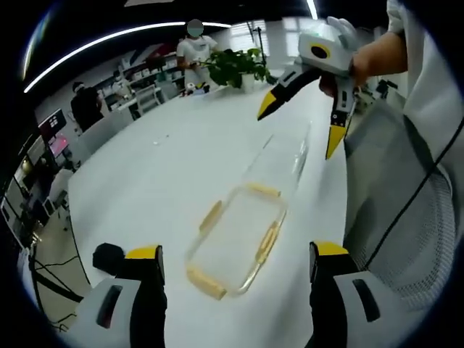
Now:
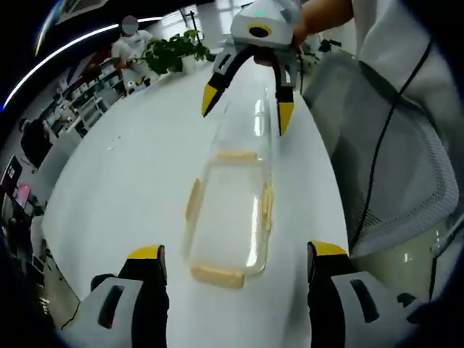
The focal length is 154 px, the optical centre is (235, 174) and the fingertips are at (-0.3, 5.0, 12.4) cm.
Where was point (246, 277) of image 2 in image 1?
[227, 293]
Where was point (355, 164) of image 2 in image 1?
[370, 227]
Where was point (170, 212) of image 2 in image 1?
[189, 220]
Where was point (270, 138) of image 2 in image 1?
[298, 180]
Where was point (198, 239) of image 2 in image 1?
[202, 249]
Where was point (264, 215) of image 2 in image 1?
[262, 250]
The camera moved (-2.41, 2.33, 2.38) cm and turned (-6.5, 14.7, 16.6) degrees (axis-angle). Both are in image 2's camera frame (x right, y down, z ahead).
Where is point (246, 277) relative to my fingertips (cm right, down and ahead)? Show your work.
Same point in image 1: (227, 293)
Lens distortion: too large to triangulate
Estimated depth ≈ 15.5 cm
Right of the camera ≈ 1.2 cm
Down from the camera ≈ 12.3 cm
Offset = (right, down, depth) - fingertips = (1.2, 12.3, 15.5) - (-0.3, 5.0, 12.4) = (1.5, 7.3, 3.1) cm
If I closed now, would that point be between the fingertips? no
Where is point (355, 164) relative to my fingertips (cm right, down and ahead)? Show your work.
Same point in image 1: (370, 227)
Lens distortion: too large to triangulate
Estimated depth ≈ 21.4 cm
Right of the camera ≈ 21.4 cm
Down from the camera ≈ -1.9 cm
Offset = (right, down, depth) - fingertips = (21.4, -1.9, 21.4) - (-0.3, 5.0, 12.4) = (21.7, -6.9, 9.0) cm
If I closed now, would that point be between the fingertips? no
